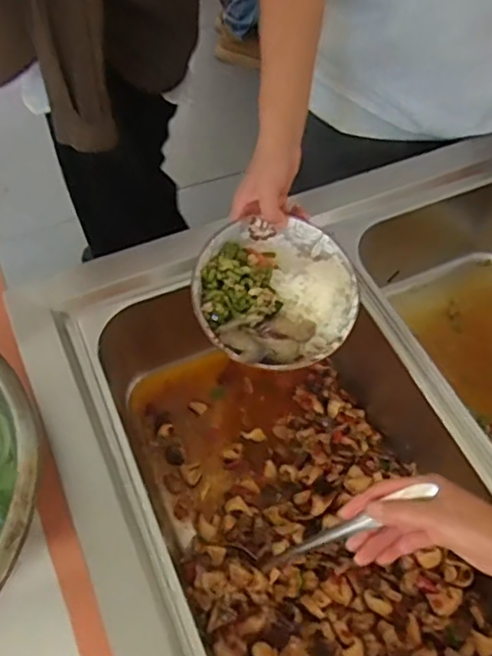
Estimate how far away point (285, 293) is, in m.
0.62
